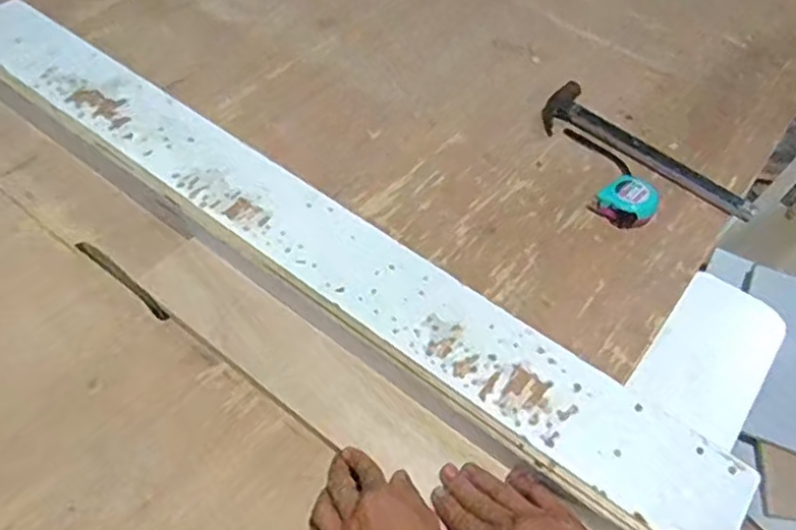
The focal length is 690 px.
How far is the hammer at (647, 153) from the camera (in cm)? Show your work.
Opposite edges: (556, 89), (745, 220)
Physical size parallel to the image plane ~ 31.1 cm
Size in pixels = sqrt((745 - 556)**2 + (220 - 89)**2) = 230 px
Distance from the camera = focal length * physical size / size in pixels = 690 * 31.1 / 230 = 93.3 cm
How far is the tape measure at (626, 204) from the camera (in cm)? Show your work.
Opposite edges: (603, 186), (652, 218)
Physical size parallel to the image plane ~ 7.4 cm
Size in pixels = sqrt((652 - 603)**2 + (218 - 186)**2) = 59 px
Distance from the camera = focal length * physical size / size in pixels = 690 * 7.4 / 59 = 86.5 cm
